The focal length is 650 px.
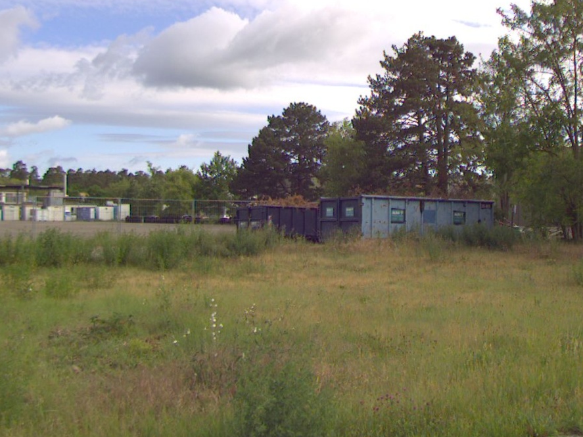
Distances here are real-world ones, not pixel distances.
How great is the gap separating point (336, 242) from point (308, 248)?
1229mm

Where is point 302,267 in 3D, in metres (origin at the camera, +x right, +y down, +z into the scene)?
(0.26, 1.08, 14.96)

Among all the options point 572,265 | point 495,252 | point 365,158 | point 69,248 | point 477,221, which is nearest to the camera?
point 572,265

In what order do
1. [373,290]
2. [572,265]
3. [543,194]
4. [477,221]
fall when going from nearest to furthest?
[373,290] → [572,265] → [543,194] → [477,221]

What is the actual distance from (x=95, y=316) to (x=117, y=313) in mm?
385

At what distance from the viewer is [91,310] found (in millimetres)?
8541

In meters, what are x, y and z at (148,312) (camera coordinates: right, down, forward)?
(-1.83, 1.17, 8.51)

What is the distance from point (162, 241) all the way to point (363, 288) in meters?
5.45

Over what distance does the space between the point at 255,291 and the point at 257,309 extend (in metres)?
1.65

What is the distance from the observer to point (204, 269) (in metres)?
13.9

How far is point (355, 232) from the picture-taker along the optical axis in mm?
19788

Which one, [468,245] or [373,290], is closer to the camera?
[373,290]

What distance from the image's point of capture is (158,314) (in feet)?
27.8

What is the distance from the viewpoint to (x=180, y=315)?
319 inches

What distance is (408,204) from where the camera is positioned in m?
22.5

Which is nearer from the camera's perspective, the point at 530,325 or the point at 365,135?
the point at 530,325

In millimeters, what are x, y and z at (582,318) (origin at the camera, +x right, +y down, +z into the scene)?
(3879, 1285, 8453)

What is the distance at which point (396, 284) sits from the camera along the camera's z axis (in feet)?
40.4

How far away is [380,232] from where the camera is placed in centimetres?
1989

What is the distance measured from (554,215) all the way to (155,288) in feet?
58.2

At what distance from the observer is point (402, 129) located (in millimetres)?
60309

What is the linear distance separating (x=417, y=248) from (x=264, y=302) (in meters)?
7.96

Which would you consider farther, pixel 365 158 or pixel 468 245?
pixel 365 158
